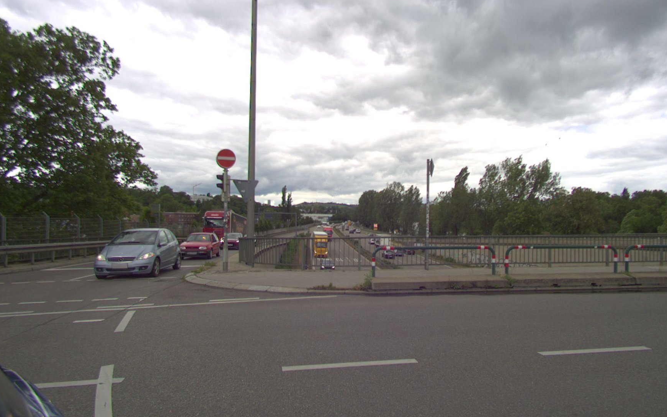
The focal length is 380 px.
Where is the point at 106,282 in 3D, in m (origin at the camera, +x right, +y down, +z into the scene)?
(-6.83, 2.15, 11.62)

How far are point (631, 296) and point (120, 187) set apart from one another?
31536 millimetres

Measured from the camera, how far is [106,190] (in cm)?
2512

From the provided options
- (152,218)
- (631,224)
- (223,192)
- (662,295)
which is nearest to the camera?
(662,295)

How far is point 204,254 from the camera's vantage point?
2063cm

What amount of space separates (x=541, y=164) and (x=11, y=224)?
80038mm

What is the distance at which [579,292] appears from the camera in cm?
891

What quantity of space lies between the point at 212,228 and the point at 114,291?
33368mm

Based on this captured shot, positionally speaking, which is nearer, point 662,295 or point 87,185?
point 662,295

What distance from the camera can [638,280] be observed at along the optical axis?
29.9 feet

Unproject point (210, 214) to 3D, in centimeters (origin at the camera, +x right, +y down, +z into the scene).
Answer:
(-1354, 67, 4235)

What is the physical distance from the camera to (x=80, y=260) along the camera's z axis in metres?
19.1

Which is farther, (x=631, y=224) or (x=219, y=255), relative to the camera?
(x=631, y=224)

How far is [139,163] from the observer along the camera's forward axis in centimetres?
3134

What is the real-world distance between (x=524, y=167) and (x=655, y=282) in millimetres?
71870

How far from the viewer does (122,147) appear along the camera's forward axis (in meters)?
28.8

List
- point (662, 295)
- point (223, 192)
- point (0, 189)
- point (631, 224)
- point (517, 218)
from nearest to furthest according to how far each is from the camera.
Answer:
point (662, 295) → point (223, 192) → point (0, 189) → point (631, 224) → point (517, 218)

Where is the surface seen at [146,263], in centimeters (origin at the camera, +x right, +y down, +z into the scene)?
(-594, 169, 1223)

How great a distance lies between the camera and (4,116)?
18263mm

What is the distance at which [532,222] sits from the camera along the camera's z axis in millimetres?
63527

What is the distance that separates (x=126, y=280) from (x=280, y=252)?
4705 mm

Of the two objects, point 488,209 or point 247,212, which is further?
point 488,209

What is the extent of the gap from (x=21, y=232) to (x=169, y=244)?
1153cm
